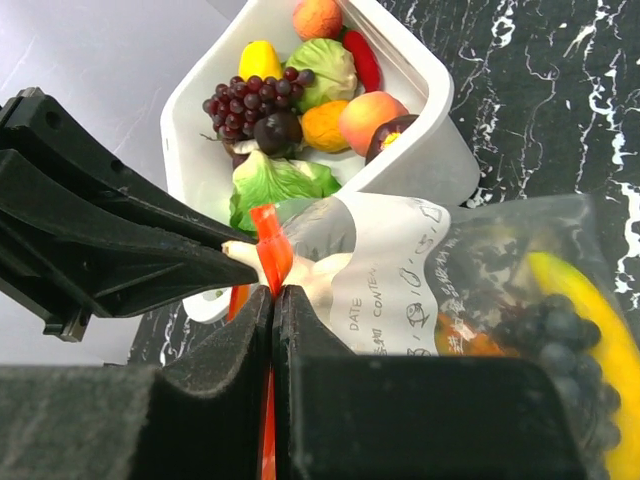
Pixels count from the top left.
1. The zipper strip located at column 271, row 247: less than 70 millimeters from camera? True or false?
False.
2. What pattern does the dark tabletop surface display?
White marble-like veining
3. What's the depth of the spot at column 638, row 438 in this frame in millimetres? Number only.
276
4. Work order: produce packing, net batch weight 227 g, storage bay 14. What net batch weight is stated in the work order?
The stated net batch weight is 227 g.
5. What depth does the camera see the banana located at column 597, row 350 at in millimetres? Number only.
292
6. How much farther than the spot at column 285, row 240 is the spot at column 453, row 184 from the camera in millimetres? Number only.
253
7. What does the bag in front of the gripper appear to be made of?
The bag appears to be made of clear, flexible plastic.
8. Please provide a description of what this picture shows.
A black robotic gripper is positioned at the orange-edged opening of a clear plastic bag containing a yellow item and dark grapes, while a white container of assorted fruits and vegetables stands behind it on a dark, veined surface.
